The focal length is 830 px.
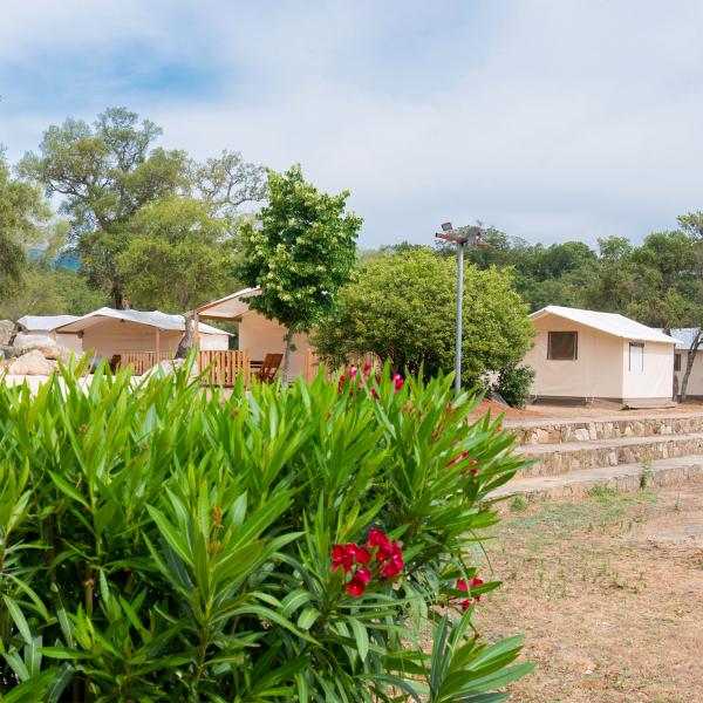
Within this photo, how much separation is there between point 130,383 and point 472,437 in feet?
3.27

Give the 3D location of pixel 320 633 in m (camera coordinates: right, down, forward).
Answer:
(-0.07, 0.64, 1.89)

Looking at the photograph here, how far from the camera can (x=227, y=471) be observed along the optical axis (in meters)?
1.77

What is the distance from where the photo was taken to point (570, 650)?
4.25 meters

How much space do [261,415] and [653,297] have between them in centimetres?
3527

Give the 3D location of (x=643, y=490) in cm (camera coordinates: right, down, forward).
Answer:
(378, 180, 1075)

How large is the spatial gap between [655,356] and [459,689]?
26061 mm

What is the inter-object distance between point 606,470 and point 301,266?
10.3 metres

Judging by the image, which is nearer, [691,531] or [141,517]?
[141,517]

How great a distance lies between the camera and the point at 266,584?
1.87 m

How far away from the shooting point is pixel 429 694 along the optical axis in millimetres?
2170

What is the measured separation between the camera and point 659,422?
1798 centimetres

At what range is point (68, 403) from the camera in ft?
6.76

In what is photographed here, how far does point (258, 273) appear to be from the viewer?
21.0 meters

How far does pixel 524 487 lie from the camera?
30.9 feet

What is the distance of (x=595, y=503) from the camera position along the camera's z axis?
934cm

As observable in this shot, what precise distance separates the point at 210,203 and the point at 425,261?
76.4 ft

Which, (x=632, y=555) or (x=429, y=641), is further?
(x=632, y=555)

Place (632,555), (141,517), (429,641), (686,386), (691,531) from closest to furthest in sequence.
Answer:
(141,517) < (429,641) < (632,555) < (691,531) < (686,386)

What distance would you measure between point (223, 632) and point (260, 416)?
2.11ft

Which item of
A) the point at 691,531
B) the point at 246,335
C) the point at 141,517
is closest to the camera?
the point at 141,517

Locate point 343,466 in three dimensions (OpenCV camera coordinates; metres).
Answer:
(-0.02, 0.28, 2.00)

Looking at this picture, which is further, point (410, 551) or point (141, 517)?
point (410, 551)
